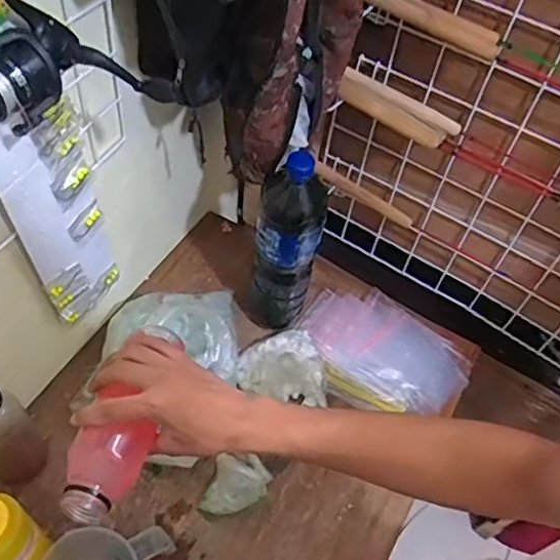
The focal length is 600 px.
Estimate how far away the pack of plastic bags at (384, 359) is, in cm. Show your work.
Opposite edges: (307, 309), (446, 406)
Actual size ≈ 25.0 cm
Size in the image = √((446 − 307)² + (406 − 309)²) = 169 px
Depth = focal length × actual size ÷ size in the image = 600 × 25.0 ÷ 169 = 88.8 cm
